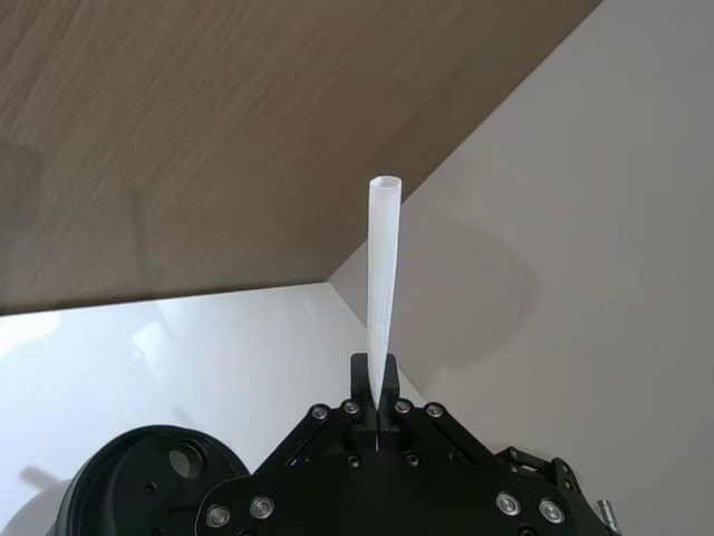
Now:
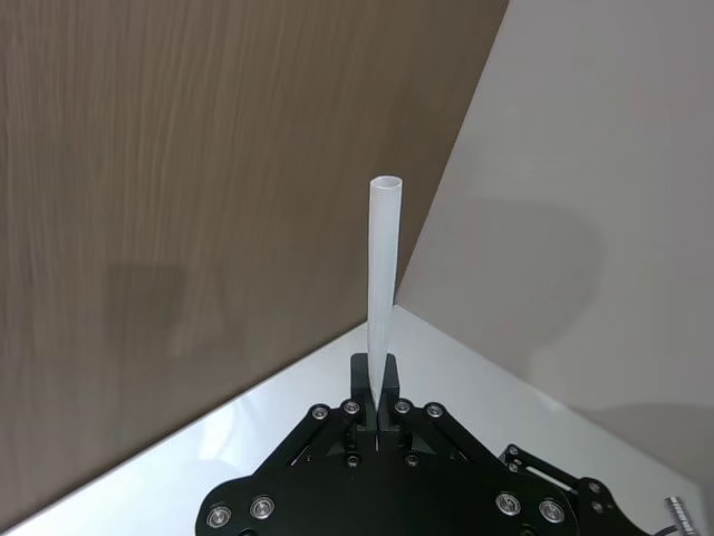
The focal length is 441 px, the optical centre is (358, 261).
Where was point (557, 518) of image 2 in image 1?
on the gripper
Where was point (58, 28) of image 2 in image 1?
out of view
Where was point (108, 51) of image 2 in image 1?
out of view
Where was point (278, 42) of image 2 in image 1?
out of view
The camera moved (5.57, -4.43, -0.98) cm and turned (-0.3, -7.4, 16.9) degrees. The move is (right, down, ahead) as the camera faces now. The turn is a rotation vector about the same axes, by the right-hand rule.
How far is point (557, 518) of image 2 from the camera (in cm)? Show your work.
Same point in image 1: it moves with the camera, so can't triangulate
Depth by eye ~ 9.8 cm
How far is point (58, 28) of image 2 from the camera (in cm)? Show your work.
Same point in image 1: out of view, so can't triangulate
Depth by eye ~ 15.3 cm
